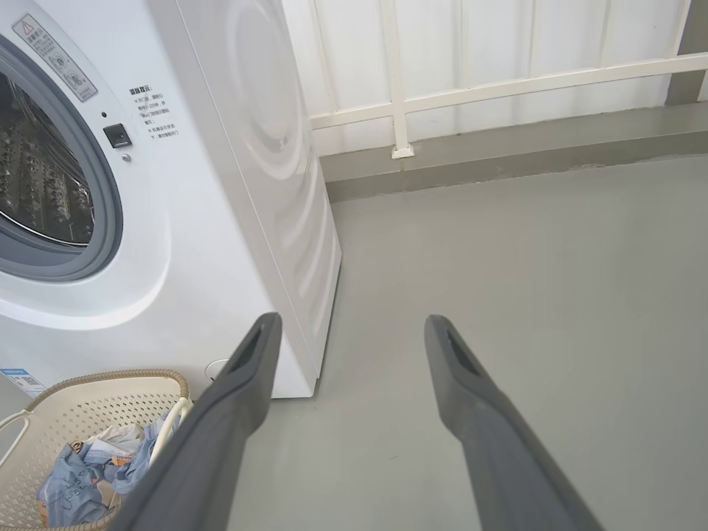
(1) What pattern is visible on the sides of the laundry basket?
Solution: Small perforated holes
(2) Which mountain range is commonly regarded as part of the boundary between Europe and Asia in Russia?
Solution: The Ural Mountains are commonly regarded as part of that boundary.
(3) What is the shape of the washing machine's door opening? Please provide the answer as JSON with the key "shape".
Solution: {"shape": "round"}
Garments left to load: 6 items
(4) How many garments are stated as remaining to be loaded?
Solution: 6 items
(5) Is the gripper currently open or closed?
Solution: The gripper is open.
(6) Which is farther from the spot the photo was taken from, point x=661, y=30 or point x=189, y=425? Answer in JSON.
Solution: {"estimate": "point x=661, y=30"}
